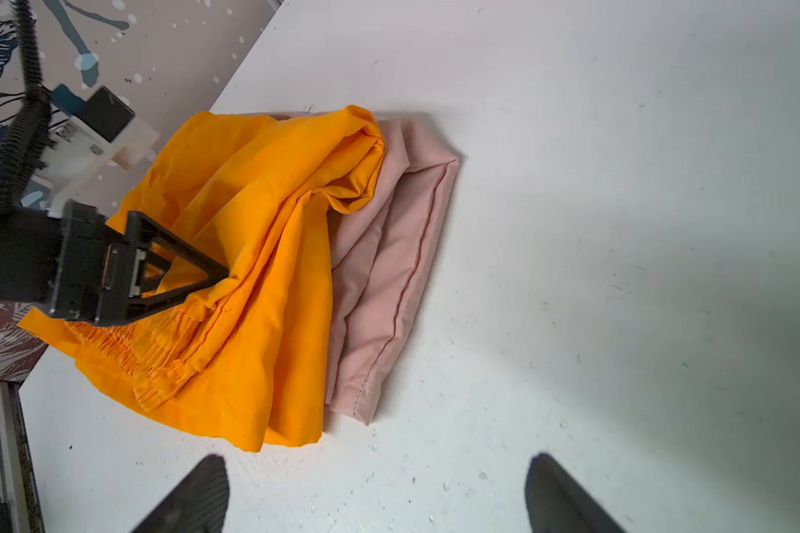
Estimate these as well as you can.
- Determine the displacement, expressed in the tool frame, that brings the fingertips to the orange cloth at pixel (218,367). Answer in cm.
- Left: 10.5 cm, down: 9.3 cm and forward: 13.8 cm.
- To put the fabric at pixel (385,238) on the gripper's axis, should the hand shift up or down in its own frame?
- Down.
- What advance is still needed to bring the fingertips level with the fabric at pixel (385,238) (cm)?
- About 22.0 cm.
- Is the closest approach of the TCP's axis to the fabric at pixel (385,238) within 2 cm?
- No.
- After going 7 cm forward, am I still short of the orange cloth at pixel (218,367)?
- Yes.
